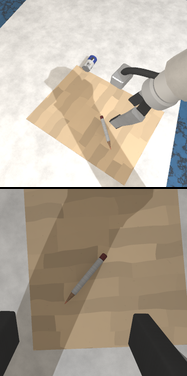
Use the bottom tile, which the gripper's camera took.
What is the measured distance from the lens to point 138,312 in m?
0.29

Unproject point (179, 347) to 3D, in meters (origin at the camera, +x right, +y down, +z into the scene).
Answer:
(0.150, 0.115, 0.291)

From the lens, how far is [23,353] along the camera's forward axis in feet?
0.90

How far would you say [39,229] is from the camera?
28.1 centimetres

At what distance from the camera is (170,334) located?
29.0 centimetres

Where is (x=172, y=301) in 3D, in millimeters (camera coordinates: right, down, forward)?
(137, 34, 291)

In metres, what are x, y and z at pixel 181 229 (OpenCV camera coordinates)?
(0.155, -0.096, 0.296)

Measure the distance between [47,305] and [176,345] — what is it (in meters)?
0.24

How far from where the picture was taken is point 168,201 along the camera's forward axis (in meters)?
0.29

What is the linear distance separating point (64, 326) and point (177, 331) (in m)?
0.20

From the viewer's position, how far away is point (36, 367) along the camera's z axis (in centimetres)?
27.6

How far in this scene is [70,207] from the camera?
28.5 cm

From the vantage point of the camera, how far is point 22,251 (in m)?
0.28

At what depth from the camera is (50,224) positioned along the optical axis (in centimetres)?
28.2
